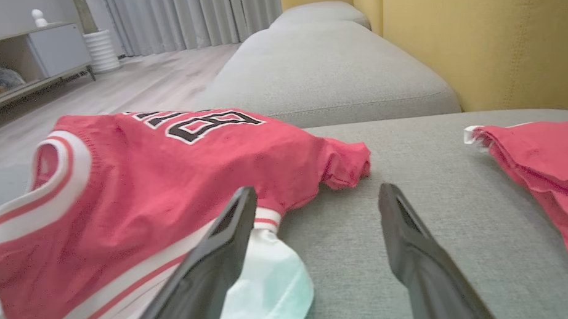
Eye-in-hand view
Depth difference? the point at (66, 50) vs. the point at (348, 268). Approximately 2366 mm
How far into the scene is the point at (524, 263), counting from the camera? Approximately 167 mm
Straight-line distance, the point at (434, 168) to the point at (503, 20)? Approximately 369 mm
